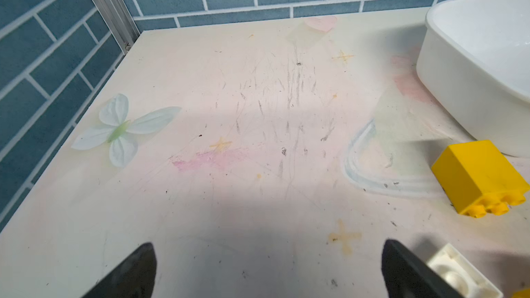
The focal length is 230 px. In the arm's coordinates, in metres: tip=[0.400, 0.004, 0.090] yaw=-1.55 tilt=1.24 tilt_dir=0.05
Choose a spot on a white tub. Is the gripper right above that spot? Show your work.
White tub: pixel (510, 65)
Going straight down, the gripper lands at: (276, 294)
Error right in the picture ≈ 0.278 m
Error up in the picture ≈ 0.195 m
Picture right, in the arm's axes = (cos(yaw), sin(yaw)) = (cos(-1.55), sin(-1.55)) = (0.021, -1.000)
Picture up, in the arm's axes = (-sin(yaw), cos(yaw)) = (1.000, 0.021)
Move = error right * picture right + error up * picture up = 0.278 * (0.021, -1.000) + 0.195 * (1.000, 0.021) = (0.201, -0.274) m
Target = tip + move = (0.400, 0.004) + (0.201, -0.274) = (0.601, -0.270) m
Distance to move = sqrt(0.201^2 + (-0.274)^2) = 0.340 m
Lined up (within 0.02 m)? 0.340 >= 0.02, so no
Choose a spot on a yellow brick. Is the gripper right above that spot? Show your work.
Yellow brick: pixel (483, 185)
Going straight down, the gripper lands at: (276, 294)
Error right in the picture ≈ 0.144 m
Error up in the picture ≈ 0.048 m
Picture right, in the arm's axes = (cos(yaw), sin(yaw)) = (cos(-1.55), sin(-1.55)) = (0.021, -1.000)
Picture up, in the arm's axes = (-sin(yaw), cos(yaw)) = (1.000, 0.021)
Move = error right * picture right + error up * picture up = 0.144 * (0.021, -1.000) + 0.048 * (1.000, 0.021) = (0.051, -0.143) m
Target = tip + move = (0.400, 0.004) + (0.051, -0.143) = (0.451, -0.139) m
Distance to move = sqrt(0.051^2 + (-0.143)^2) = 0.152 m
Lined up (within 0.02 m)? 0.152 >= 0.02, so no
